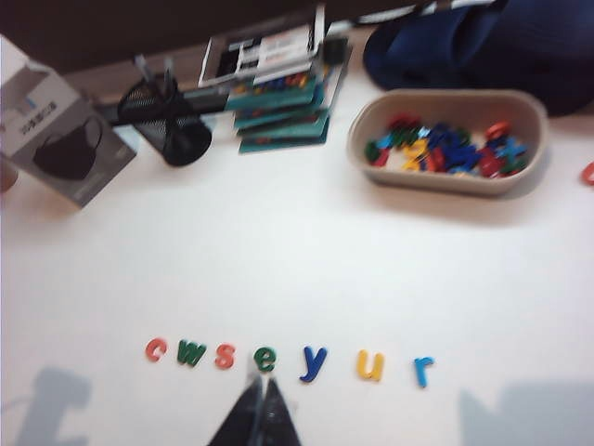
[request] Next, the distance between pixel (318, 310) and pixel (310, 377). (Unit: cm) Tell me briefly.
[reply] The straight-line distance between pixel (318, 310) and pixel (310, 377) is 6.6 cm.
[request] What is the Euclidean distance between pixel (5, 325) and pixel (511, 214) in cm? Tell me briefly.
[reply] The direct distance between pixel (5, 325) and pixel (511, 214) works out to 64.8 cm.
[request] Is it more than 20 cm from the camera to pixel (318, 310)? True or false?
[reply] true
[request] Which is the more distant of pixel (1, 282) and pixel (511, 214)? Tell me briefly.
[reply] Of pixel (1, 282) and pixel (511, 214), the one with the larger depth is pixel (1, 282).
